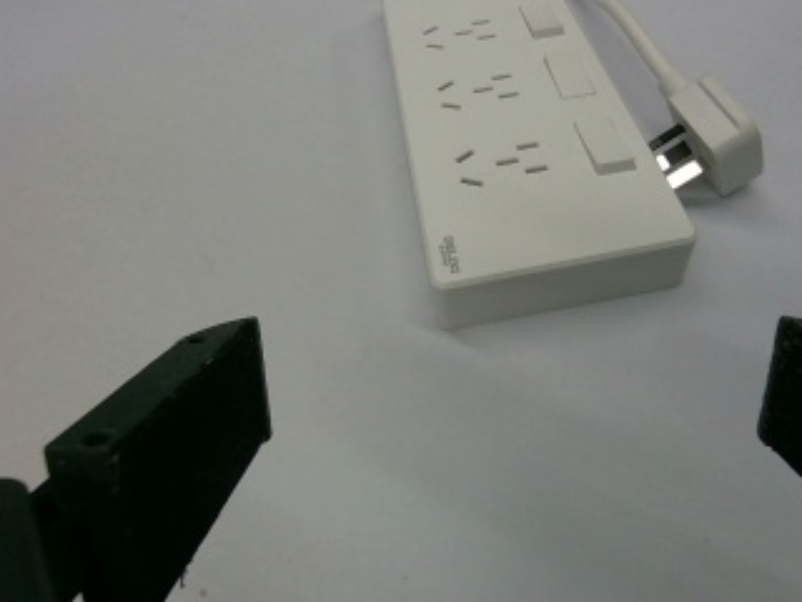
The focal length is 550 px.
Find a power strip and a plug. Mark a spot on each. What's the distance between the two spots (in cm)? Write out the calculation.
Power strip: pixel (557, 229), depth ≈ 17.6 cm
Plug: pixel (723, 136), depth ≈ 18.4 cm
Offset across the image ≈ 6.6 cm
Depth offset = 18.4 - 17.6 = 0.8 cm
Total distance = sqrt(offset across the image^2 + depth offset^2) = sqrt(6.6^2 + 0.8^2) = 6.6 cm
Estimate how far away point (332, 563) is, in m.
0.148
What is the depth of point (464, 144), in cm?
20.2
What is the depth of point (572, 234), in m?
0.175
